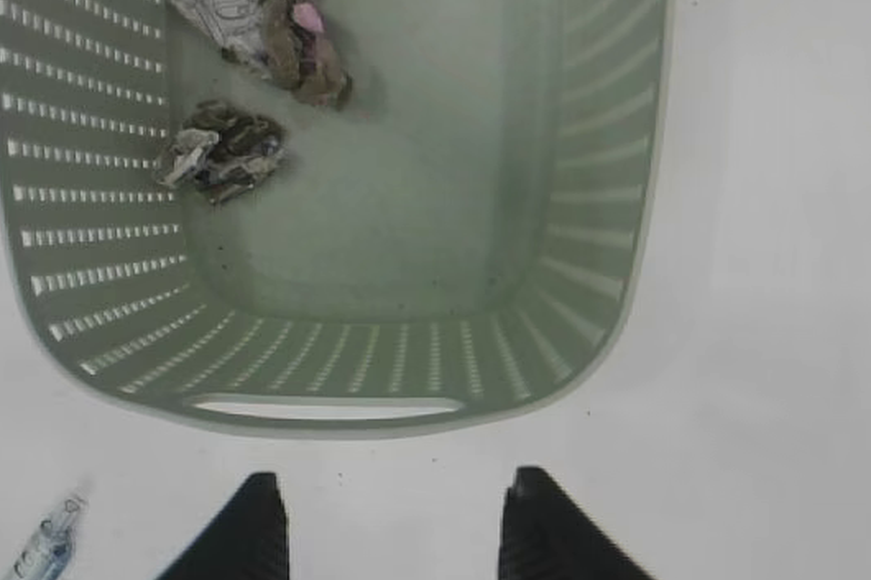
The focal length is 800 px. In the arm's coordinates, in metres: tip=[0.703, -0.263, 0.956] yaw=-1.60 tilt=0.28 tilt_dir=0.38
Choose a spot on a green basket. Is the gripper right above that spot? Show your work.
Green basket: at (431, 273)
Going straight down, the gripper lands at: (428, 326)
Offset right in the image ≈ 0.001 m
Offset up in the image ≈ 0.016 m
Image right, in the arm's axes = (cos(yaw), sin(yaw)) = (cos(-1.60), sin(-1.60)) = (-0.029, -1.000)
Image up, in the arm's axes = (-sin(yaw), cos(yaw)) = (1.000, -0.029)
Move = offset right · image right + offset up · image up = 0.001 · (-0.029, -1.000) + 0.016 · (1.000, -0.029) = (0.016, -0.001) m
Target = tip + move = (0.703, -0.263) + (0.016, -0.001) = (0.719, -0.264) m
Length of the move = √(0.016² + (-0.001)²) = 0.016 m
Lined up (within 0.02 m)? 0.016 < 0.02, so yes
